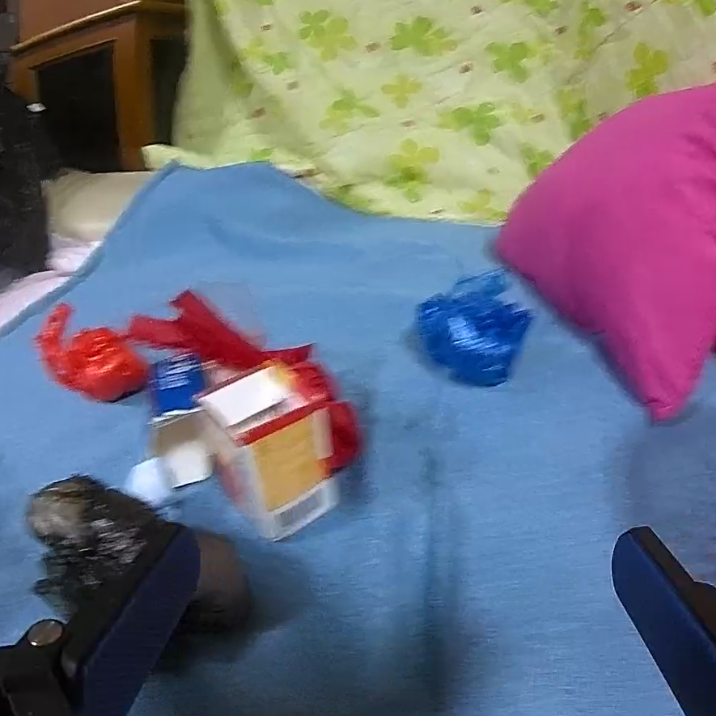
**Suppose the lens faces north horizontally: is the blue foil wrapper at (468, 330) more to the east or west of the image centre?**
east

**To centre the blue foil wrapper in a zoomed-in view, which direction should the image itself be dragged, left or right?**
left

